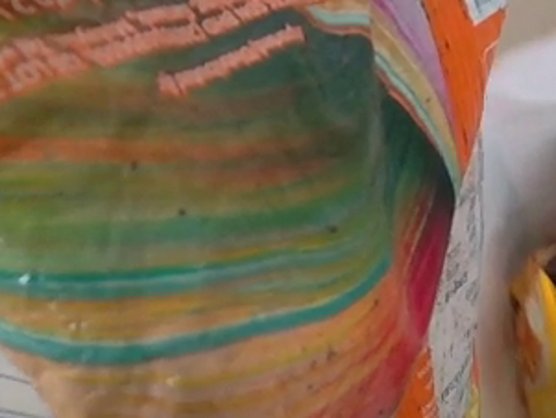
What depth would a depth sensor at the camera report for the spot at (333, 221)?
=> 67 mm
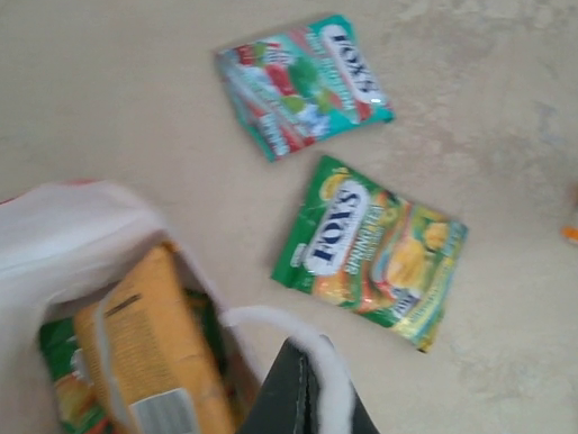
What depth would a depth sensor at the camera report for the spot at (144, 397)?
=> 249 mm
